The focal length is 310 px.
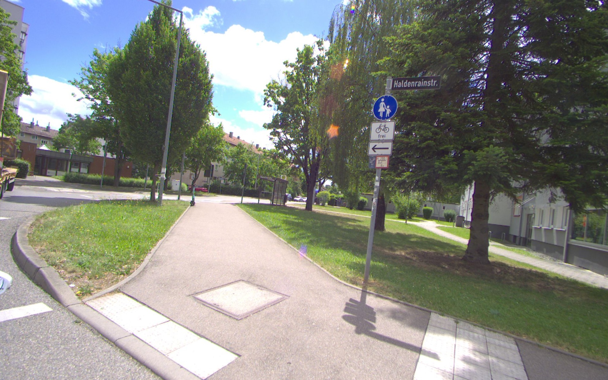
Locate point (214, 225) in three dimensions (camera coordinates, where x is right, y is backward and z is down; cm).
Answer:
(-292, -1005, 84)

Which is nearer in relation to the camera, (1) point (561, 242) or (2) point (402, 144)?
(2) point (402, 144)

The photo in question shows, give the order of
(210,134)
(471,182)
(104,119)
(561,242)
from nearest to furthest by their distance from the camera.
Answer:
(471,182) < (561,242) < (104,119) < (210,134)

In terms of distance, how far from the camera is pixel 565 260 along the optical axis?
13508mm

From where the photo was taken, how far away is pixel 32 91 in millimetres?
31264

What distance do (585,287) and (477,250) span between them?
2.42 m

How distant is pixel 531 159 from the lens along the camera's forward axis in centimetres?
751

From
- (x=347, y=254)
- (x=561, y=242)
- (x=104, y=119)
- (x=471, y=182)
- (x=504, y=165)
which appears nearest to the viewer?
(x=504, y=165)

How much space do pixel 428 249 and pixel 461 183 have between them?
629 centimetres

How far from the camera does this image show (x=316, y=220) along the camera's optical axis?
722 inches

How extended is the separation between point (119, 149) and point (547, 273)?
3810 cm

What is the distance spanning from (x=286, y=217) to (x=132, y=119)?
911 cm

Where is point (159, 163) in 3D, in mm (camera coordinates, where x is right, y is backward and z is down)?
(-7500, -16069, -1752)

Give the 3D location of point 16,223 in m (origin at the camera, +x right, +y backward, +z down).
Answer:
(-6.26, -6.78, 0.52)

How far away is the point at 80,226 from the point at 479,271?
9.49m

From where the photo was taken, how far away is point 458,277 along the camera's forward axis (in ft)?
21.9

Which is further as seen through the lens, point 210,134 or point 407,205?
point 210,134

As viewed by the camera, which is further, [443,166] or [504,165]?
[443,166]

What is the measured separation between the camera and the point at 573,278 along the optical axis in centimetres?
902

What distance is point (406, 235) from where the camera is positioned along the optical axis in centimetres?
1731

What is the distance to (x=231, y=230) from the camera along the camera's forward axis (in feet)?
31.0

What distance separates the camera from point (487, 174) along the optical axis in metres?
6.01

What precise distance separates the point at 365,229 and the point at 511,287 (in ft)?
36.4
